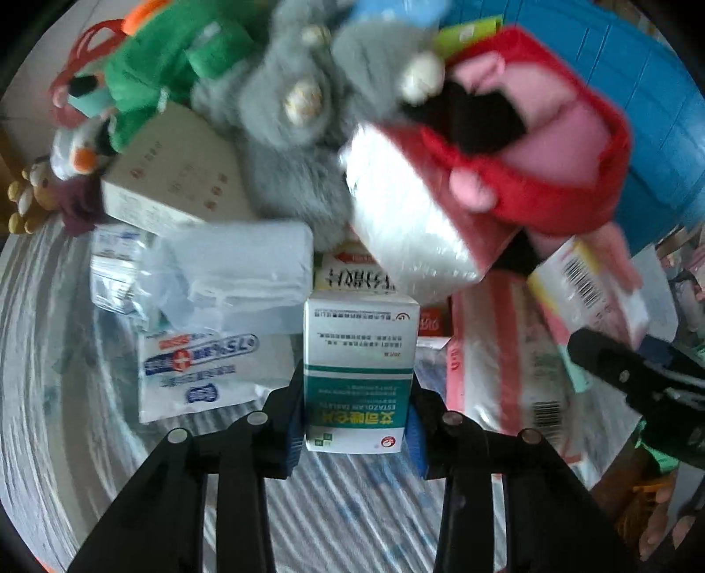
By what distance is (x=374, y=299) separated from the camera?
0.092 meters

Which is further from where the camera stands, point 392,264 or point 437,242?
point 392,264

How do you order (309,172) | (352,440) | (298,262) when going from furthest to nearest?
1. (298,262)
2. (309,172)
3. (352,440)

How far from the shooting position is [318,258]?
171 mm

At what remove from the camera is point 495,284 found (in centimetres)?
14.2

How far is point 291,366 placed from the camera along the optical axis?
0.518 ft

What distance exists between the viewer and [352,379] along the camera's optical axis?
92 millimetres

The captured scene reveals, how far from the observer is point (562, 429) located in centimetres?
10.1

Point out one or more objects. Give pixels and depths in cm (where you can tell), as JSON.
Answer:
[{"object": "green-and-white medicine box", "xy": [359, 366], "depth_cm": 9.1}, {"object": "desk", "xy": [53, 352]}]

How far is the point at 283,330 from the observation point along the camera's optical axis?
0.526ft

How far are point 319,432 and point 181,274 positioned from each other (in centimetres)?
12.0

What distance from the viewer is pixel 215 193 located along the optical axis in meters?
0.125

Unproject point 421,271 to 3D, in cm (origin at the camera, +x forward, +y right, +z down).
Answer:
(12.4, 3.3, -1.2)

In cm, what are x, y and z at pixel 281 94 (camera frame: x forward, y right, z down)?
(9.8, -3.2, -9.5)

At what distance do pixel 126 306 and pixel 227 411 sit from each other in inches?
4.07

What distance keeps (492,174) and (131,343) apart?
24.6 centimetres

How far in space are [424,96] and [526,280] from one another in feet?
0.394

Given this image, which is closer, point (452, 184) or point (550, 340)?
point (452, 184)
